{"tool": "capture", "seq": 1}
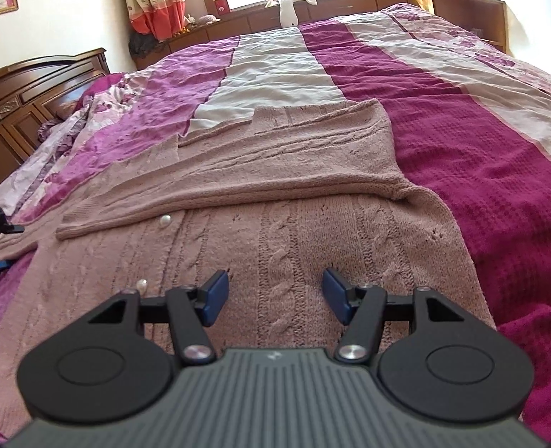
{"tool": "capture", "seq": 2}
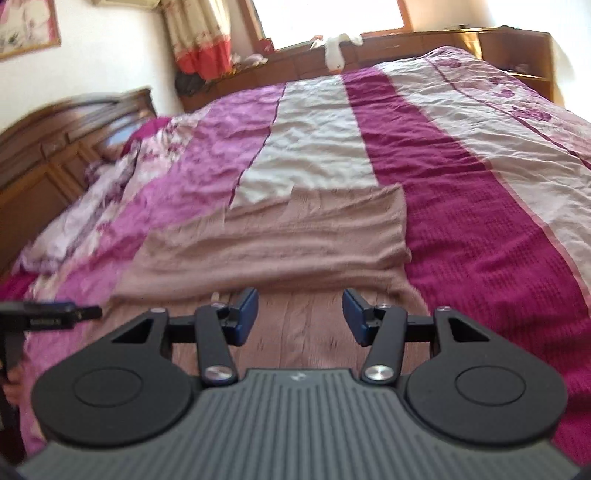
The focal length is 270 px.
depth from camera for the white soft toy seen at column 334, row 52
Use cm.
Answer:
186.5 centimetres.
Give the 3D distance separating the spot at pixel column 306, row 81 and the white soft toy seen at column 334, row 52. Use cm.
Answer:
96.6 centimetres.
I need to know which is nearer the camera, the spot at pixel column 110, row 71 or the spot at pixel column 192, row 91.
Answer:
The spot at pixel column 110, row 71.
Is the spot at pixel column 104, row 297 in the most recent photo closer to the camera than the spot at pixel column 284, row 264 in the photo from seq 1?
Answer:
Nope.
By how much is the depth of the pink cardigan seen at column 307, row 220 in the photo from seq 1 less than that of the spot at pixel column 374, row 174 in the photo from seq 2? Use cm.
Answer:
26.5 centimetres.
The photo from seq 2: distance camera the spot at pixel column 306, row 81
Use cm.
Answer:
122.6 centimetres.
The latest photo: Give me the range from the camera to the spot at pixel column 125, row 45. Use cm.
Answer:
152.7 centimetres.
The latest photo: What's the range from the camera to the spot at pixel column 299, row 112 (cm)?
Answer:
93.9 centimetres.
